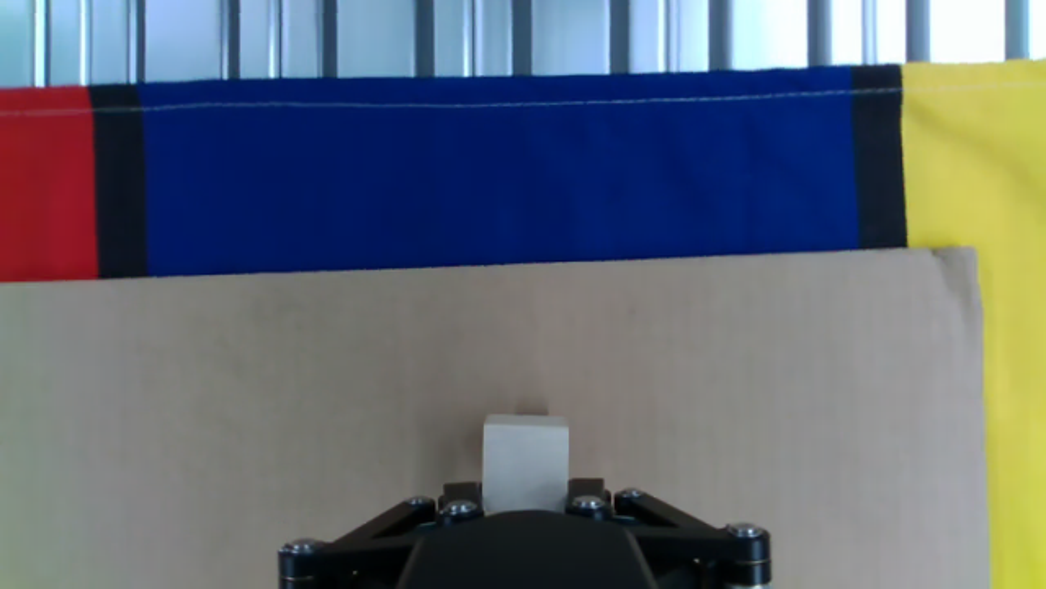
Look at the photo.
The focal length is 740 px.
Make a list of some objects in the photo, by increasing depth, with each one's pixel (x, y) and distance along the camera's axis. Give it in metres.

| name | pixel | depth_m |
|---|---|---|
| brown cardboard sheet | [169, 432] | 0.300 |
| colorful striped cloth | [200, 177] | 0.305 |

